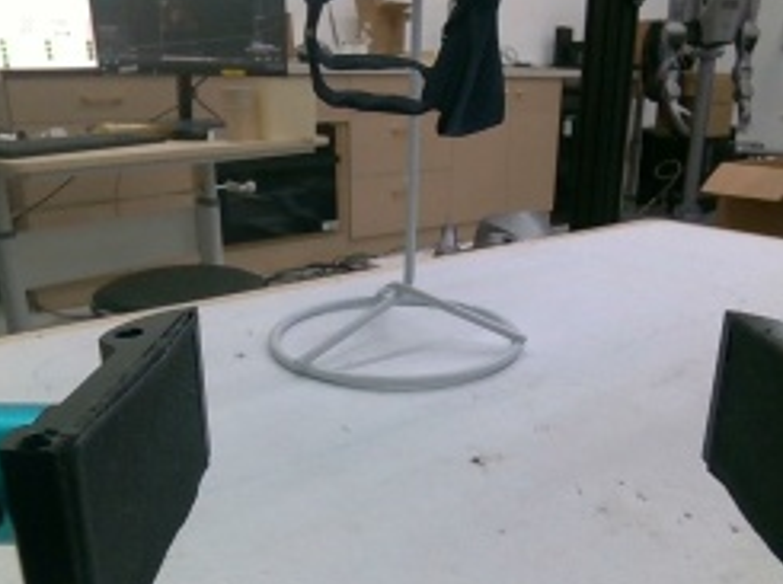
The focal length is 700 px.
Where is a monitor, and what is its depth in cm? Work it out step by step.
Location: (190, 1)
Edge pixels: (94, 6), (282, 6)
Span in the image = 282 − 94 = 188 px
Physical span ≈ 50.4 cm
Depth = focal length × physical span ÷ span in the image = 700 × 50.4 ÷ 188 = 187.7 cm
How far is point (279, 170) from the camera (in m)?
2.907
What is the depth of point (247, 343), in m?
0.384
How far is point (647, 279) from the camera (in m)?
0.505
